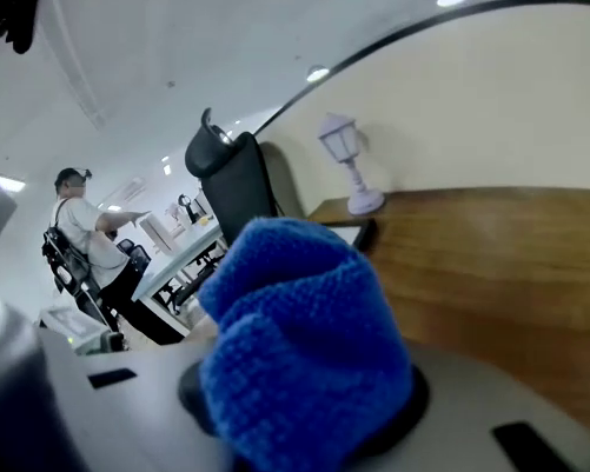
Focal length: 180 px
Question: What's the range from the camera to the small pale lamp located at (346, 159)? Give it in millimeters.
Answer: Approximately 290mm.

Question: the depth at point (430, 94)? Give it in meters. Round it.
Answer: Approximately 0.18m.

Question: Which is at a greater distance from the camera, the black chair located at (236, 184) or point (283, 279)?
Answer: The black chair located at (236, 184).

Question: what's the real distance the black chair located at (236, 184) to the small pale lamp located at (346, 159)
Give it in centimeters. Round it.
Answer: Approximately 42cm.

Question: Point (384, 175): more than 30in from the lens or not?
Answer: No.

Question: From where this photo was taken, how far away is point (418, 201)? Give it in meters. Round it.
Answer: Approximately 0.27m.

